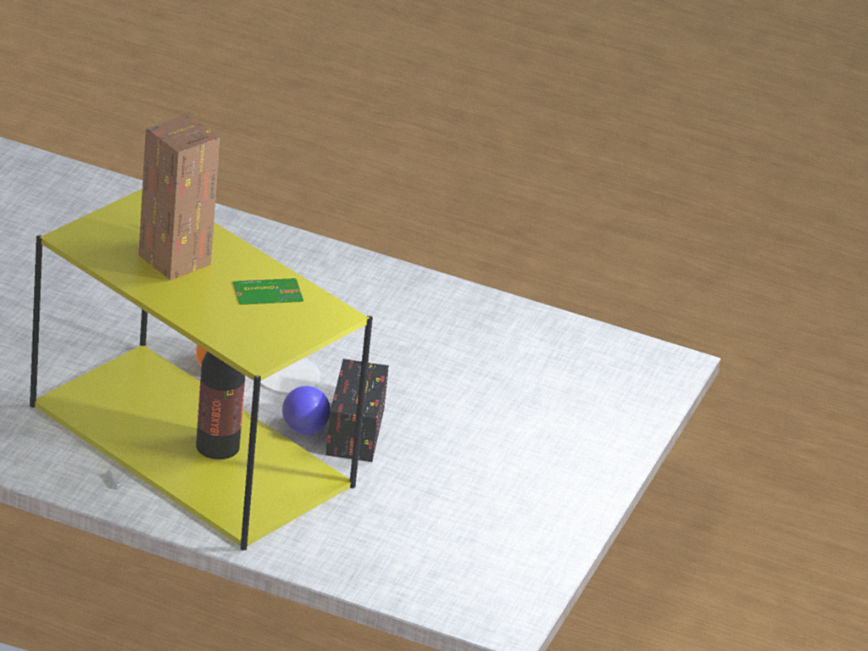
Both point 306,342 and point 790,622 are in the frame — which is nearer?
point 306,342

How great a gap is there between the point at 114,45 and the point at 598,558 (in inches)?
106.94

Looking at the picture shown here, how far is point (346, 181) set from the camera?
7059 millimetres

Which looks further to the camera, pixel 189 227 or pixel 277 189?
pixel 277 189

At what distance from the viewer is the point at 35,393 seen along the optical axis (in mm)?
5089

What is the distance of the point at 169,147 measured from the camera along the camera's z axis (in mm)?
4789

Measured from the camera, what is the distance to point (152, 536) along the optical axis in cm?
489.6

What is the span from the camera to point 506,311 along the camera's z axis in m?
5.398

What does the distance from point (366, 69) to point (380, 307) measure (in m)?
2.082

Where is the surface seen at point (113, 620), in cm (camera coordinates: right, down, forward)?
(-51.2, 47.0, 593.9)

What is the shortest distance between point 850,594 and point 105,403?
5.228 feet

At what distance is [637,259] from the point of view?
22.744ft

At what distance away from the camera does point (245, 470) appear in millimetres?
5015

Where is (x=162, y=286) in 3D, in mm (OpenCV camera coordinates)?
(-356, -51, 4877)

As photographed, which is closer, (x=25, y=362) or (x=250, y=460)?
(x=250, y=460)

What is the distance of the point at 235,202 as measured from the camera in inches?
274.23

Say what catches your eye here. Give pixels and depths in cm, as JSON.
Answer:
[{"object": "bottle", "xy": [219, 408], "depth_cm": 497.9}]

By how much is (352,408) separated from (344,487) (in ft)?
0.366
